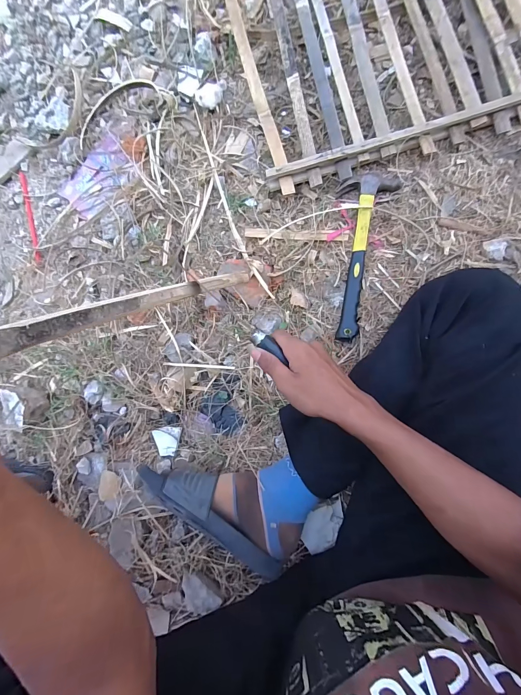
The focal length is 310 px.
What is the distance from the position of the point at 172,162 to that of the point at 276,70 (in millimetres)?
251

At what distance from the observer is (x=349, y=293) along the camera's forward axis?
47.9cm

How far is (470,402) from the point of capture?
0.341 m

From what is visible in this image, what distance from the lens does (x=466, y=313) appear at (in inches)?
13.79

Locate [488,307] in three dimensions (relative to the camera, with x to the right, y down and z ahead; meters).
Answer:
(0.250, -0.044, 0.341)

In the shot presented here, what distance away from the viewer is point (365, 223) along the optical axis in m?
0.486

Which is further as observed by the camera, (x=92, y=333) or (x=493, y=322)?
(x=92, y=333)

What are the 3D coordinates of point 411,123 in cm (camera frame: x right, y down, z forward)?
(24.0, -35.7, 49.4)

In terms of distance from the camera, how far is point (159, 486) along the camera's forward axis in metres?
0.456

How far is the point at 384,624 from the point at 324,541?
0.791 ft

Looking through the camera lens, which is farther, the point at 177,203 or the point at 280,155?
the point at 177,203

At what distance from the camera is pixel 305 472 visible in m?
0.439

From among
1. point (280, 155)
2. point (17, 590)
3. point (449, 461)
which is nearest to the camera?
point (17, 590)

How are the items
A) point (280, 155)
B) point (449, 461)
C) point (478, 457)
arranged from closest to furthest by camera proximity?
1. point (449, 461)
2. point (478, 457)
3. point (280, 155)

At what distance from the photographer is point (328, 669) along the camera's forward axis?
23.0cm

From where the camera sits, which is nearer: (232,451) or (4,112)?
(232,451)

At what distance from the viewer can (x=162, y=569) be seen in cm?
52.2

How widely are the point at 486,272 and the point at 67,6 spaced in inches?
35.50

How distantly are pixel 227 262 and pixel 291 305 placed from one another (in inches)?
5.21

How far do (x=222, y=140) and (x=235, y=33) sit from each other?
16.5cm

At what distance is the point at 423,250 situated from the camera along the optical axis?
47.6 centimetres

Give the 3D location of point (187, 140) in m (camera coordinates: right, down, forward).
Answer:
(-0.134, -0.381, 0.570)

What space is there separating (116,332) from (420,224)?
540mm
